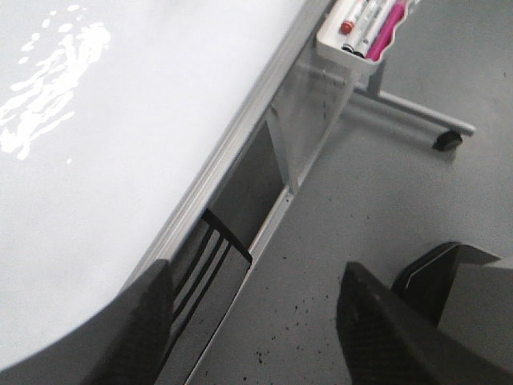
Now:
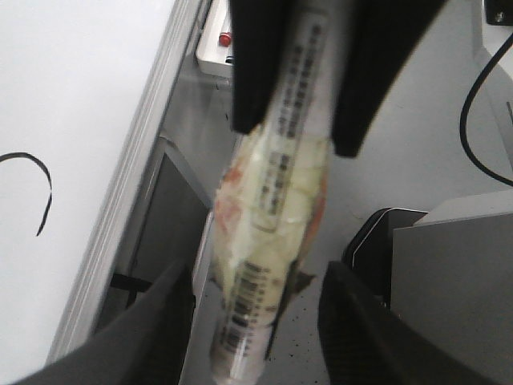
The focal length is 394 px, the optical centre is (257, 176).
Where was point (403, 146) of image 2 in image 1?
[495, 185]
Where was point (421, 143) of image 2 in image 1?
out of view
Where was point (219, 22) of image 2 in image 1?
[345, 9]
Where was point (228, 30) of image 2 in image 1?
[351, 19]
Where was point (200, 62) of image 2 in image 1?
[318, 44]
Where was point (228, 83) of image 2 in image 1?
[335, 72]
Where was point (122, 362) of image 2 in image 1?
on the gripper
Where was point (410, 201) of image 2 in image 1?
[486, 244]
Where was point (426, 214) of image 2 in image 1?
[498, 260]
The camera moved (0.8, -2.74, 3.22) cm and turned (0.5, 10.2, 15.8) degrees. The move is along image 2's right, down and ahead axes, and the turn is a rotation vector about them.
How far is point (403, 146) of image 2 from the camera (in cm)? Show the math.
Match in image 1: (495, 185)
Lens distortion: small
Corrected for the turn = (495, 185) rotated by (-0.5, -10.2, -15.8) degrees = (403, 137)
Shift in y = 137 − 146 = -9 px, too small to triangulate
Depth ≈ 115.9 cm
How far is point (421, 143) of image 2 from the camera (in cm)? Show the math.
Match in image 1: out of view, so can't triangulate
Depth ≈ 116.0 cm
